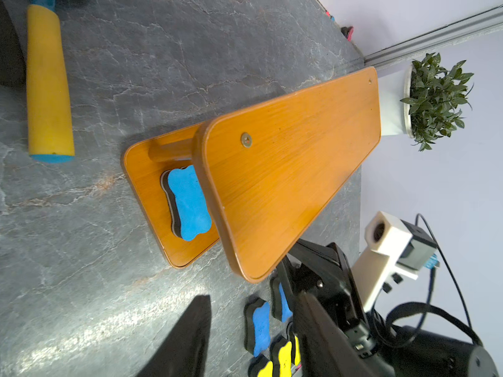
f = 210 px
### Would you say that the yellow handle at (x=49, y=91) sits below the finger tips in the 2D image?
No.

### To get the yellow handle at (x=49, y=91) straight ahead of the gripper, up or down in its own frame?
Up.

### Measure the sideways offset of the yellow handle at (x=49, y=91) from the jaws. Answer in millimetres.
Left: 142 mm.

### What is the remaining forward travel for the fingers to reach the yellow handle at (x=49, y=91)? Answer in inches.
About 3.9 in.

